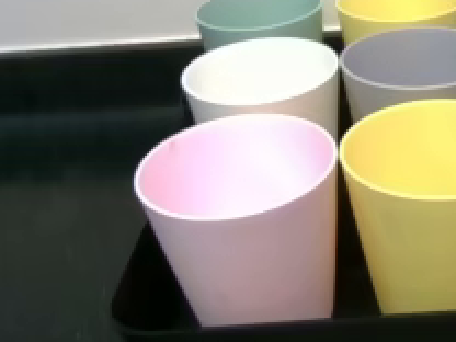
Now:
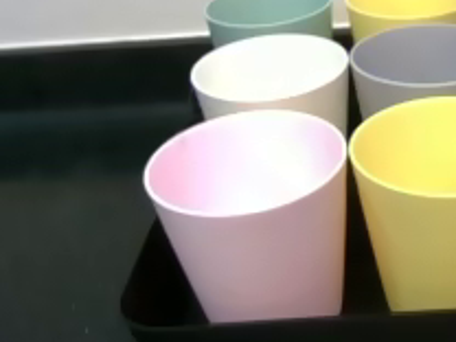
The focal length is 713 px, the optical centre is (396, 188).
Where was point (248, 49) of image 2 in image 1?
[239, 52]
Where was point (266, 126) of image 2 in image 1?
[256, 129]
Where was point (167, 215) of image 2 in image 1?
[158, 220]
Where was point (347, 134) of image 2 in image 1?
[337, 138]
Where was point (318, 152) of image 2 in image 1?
[309, 155]
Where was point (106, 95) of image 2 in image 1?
[97, 99]
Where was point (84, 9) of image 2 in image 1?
[74, 13]
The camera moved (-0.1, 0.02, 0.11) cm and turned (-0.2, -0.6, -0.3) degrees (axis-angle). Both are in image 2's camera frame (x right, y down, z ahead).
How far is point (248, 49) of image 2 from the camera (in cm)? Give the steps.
Same point in image 1: (239, 52)
Lens distortion: small
Corrected for the turn = (239, 52) rotated by (0.2, 0.6, 0.3) degrees = (247, 49)
Shift in x = 247 - 248 = -1 px, too small to triangulate
Estimated depth ≈ 38.7 cm
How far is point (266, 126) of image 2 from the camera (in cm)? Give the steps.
Same point in image 1: (256, 129)
Lens distortion: small
Corrected for the turn = (256, 129) rotated by (0.2, 0.6, 0.3) degrees = (264, 126)
Shift in x = 264 - 266 = -2 px, too small to triangulate
Estimated depth ≈ 31.0 cm
